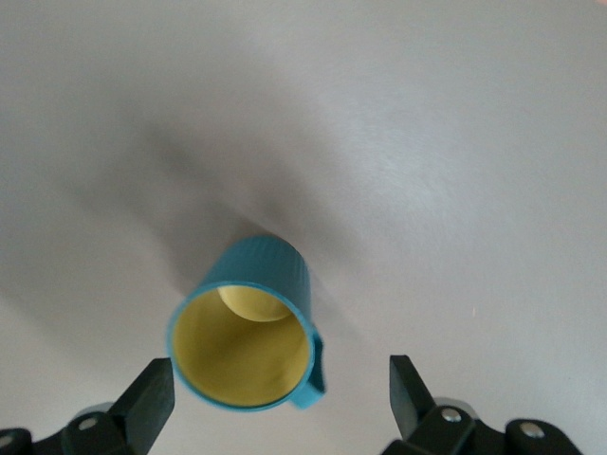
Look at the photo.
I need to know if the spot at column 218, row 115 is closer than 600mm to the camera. Yes.
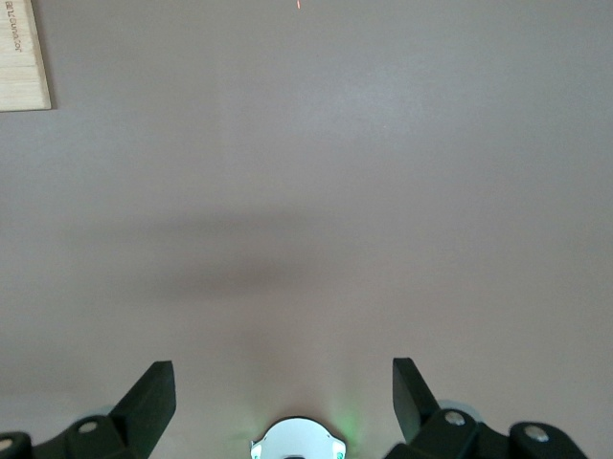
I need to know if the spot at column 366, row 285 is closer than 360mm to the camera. No.
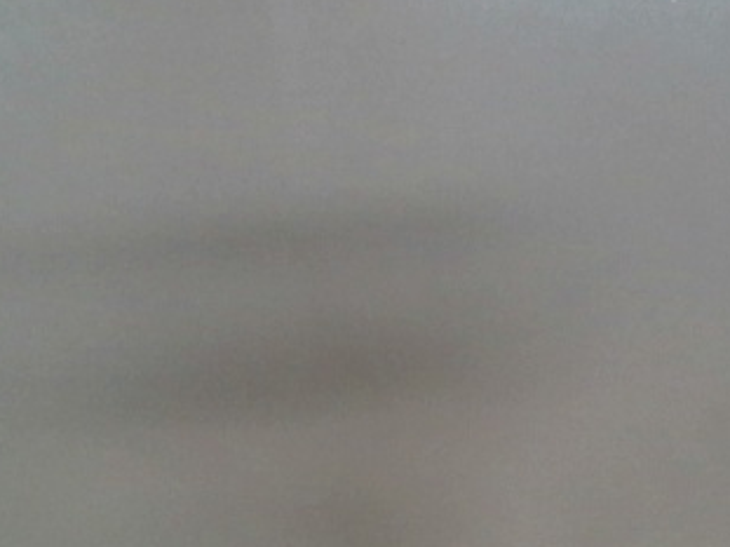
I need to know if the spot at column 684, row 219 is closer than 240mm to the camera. No.
